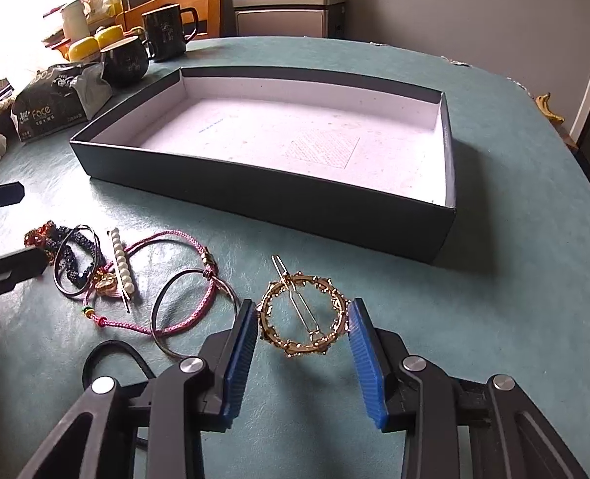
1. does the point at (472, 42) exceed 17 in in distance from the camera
Yes.
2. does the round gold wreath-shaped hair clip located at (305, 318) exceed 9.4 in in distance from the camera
No.
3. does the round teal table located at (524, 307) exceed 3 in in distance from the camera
Yes.
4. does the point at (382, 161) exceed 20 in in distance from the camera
No.
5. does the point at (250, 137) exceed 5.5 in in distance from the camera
Yes.
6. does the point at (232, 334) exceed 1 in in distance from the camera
Yes.
